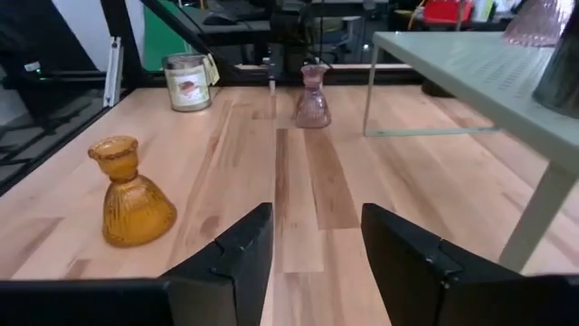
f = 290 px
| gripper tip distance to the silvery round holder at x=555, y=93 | 158 mm |
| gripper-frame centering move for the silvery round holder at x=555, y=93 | 136 mm right, 35 mm up |
